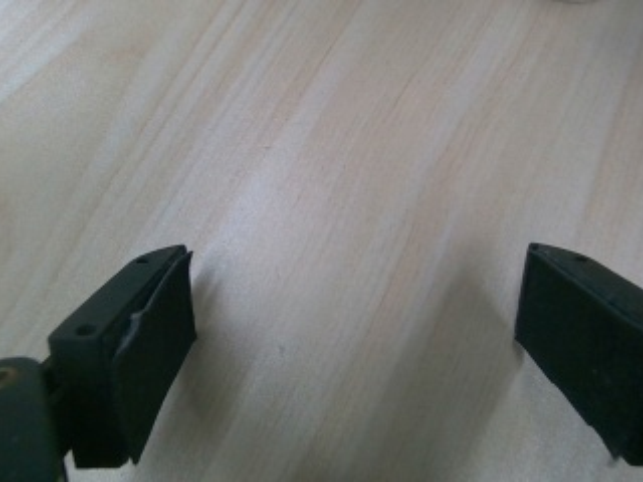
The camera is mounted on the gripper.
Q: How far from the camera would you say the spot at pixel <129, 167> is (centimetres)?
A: 11.8
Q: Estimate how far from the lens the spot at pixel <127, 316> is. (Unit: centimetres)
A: 6.8
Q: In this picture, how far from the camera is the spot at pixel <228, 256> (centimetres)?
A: 11.2
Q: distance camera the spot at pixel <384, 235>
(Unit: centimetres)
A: 11.5
